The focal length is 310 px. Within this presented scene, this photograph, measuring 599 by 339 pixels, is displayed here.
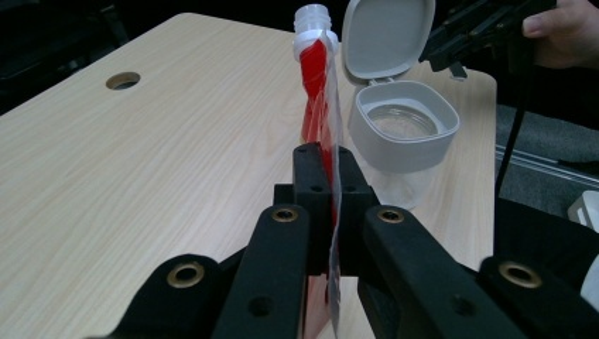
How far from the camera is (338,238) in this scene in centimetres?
8.8

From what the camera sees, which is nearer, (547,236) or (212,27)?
(547,236)

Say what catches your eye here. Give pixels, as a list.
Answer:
- pouch (321,106)

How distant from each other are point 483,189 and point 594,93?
175mm

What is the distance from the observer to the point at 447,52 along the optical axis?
0.319 meters

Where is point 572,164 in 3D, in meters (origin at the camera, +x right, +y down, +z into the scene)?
(1.092, -0.021, 1.213)

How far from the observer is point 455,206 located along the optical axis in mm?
309

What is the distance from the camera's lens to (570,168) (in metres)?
1.200

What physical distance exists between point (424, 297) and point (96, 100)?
49.3 cm

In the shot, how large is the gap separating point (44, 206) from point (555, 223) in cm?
59.2

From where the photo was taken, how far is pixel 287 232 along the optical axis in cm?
7.0

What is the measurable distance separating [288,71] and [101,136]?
274mm

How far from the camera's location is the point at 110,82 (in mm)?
456

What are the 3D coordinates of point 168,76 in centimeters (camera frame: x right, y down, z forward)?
(-19.8, -14.1, 46.4)

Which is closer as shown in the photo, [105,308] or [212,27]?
[105,308]

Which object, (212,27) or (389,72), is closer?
(389,72)

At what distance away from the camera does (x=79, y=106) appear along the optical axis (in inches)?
16.34

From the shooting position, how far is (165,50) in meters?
0.522
